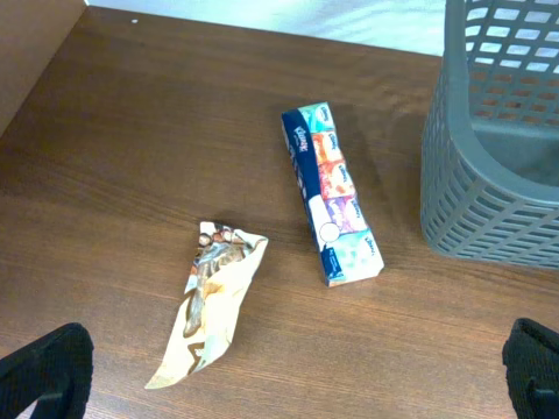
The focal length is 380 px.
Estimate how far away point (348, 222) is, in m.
0.49
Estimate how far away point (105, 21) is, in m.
0.73
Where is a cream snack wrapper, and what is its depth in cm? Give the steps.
Pixel: (231, 248)
Edges: (185, 376), (235, 230)
Span in pixels = √((235 - 185)² + (376 - 230)²) = 154 px
Physical span ≈ 18.2 cm
Distance = focal length × physical span / span in pixels = 380 × 18.2 / 154 = 44.9 cm
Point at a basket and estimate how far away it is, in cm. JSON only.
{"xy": [554, 143], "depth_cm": 58.6}
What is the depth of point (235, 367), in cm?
47.3
